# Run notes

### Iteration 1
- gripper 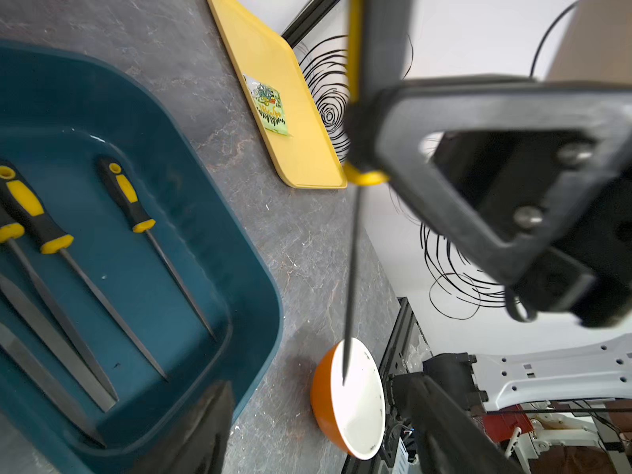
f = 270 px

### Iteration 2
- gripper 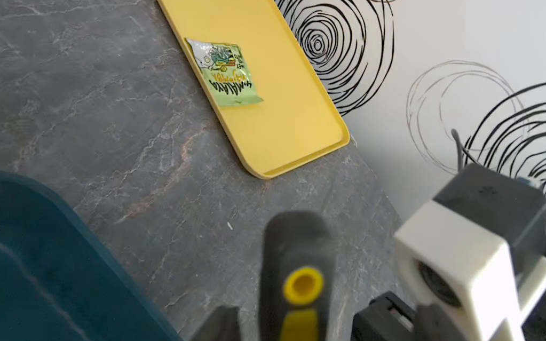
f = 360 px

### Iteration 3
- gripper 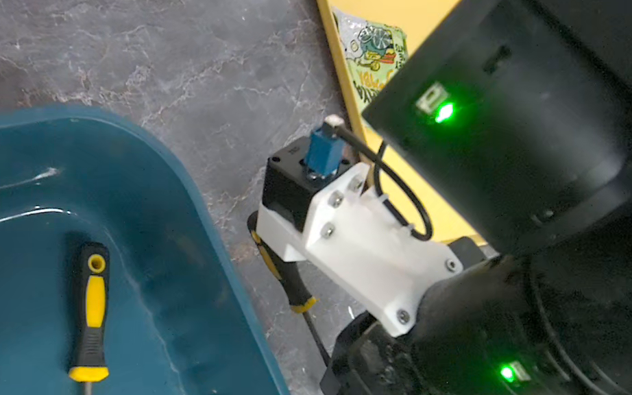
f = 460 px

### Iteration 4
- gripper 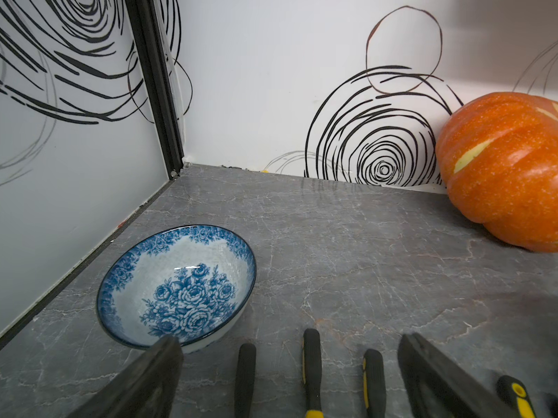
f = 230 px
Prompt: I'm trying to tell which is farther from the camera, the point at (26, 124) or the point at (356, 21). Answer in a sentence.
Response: As for the point at (26, 124) and the point at (356, 21), the farther away is the point at (356, 21).

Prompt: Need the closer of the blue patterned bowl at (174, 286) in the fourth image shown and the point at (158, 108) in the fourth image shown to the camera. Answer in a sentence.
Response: Measured from the camera, the closer of the blue patterned bowl at (174, 286) in the fourth image shown and the point at (158, 108) in the fourth image shown is the blue patterned bowl at (174, 286) in the fourth image shown.

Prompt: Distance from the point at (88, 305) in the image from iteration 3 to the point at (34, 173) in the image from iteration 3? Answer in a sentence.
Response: The direct distance between the point at (34, 173) in the image from iteration 3 and the point at (88, 305) in the image from iteration 3 works out to 5.9 cm.

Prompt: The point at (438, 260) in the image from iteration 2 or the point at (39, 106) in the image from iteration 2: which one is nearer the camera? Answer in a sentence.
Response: Depth-wise, of the point at (438, 260) in the image from iteration 2 and the point at (39, 106) in the image from iteration 2, the nearer is the point at (438, 260) in the image from iteration 2.

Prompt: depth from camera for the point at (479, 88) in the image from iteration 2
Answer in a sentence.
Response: The point at (479, 88) in the image from iteration 2 lies at roughly 56.3 cm from the camera.

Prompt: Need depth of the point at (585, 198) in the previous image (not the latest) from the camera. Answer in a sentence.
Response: The point at (585, 198) in the previous image (not the latest) appears at a camera distance of 12.8 cm.

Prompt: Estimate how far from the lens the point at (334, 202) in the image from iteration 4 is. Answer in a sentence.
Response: The camera is separated from the point at (334, 202) in the image from iteration 4 by 39.3 cm.

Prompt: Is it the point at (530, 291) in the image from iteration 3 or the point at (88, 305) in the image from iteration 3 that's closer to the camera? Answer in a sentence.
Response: The nearer to the camera, of the point at (530, 291) in the image from iteration 3 and the point at (88, 305) in the image from iteration 3, is the point at (530, 291) in the image from iteration 3.

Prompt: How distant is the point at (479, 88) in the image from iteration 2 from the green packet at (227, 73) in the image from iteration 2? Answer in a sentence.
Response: The straight-line distance between the green packet at (227, 73) in the image from iteration 2 and the point at (479, 88) in the image from iteration 2 is 42.5 cm.

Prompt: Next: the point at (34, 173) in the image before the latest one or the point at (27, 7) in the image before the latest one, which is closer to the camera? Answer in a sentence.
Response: Between the point at (34, 173) in the image before the latest one and the point at (27, 7) in the image before the latest one, the one that comes first in depth is the point at (34, 173) in the image before the latest one.

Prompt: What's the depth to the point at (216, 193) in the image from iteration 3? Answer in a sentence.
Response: The point at (216, 193) in the image from iteration 3 sits 28.3 cm from the camera.

